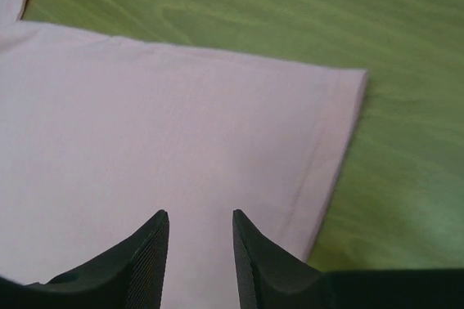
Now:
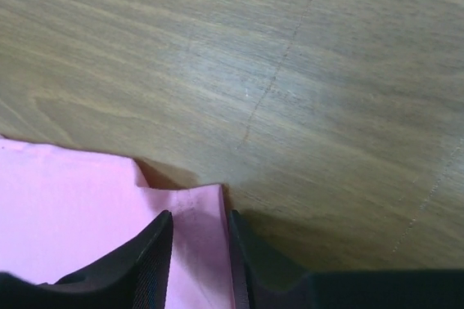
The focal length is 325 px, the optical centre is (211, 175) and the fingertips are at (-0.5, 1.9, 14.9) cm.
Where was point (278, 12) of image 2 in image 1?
out of view
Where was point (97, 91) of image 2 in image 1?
[230, 4]
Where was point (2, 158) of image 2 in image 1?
[110, 59]
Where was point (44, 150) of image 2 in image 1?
[159, 49]
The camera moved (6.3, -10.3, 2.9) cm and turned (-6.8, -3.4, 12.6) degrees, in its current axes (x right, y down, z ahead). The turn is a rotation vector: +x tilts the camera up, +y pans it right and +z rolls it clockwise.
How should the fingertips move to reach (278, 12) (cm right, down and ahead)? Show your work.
Match in image 1: out of view, so can't triangulate
Depth: about 13.1 cm
Right of the camera: about 2.8 cm
Down from the camera: about -6.7 cm
From the fingertips = (right, down, depth) - fingertips = (2.8, -6.7, 13.1) - (-0.5, 1.9, 14.9) = (3.3, -8.6, -1.8) cm
Between the fingers? no
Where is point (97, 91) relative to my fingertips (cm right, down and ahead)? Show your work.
Match in image 1: (230, 4)
Lens distortion: small
Corrected for the turn = (230, 4) rotated by (6.8, 3.4, -12.6) degrees = (206, -51)
Disparity in y = -51 - 91 = -142 px
Pixels from centre = -51 - 175 = -226 px
Depth = (focal length * move down - pixels from centre * move ahead) / disparity = (325 * (-10.3) - (-226) * 2.9) / (-142) = (-3347.5 - (-655.4)) / (-142) = -2692.1 / (-142) = 19.0 cm
Right of the camera = (x - centre x) * depth / focal length = (97 - 211) * 19.0 / 325 = -6.7 cm
Down from the camera = (y - centre y) * depth / focal length = (91 - 175) * 19.0 / 325 = -4.9 cm
From the fingertips = (right, down, depth) - fingertips = (-6.7, -4.9, 19.0) - (-0.5, 1.9, 14.9) = (-6.2, -6.8, 4.1) cm
Between the fingers? no
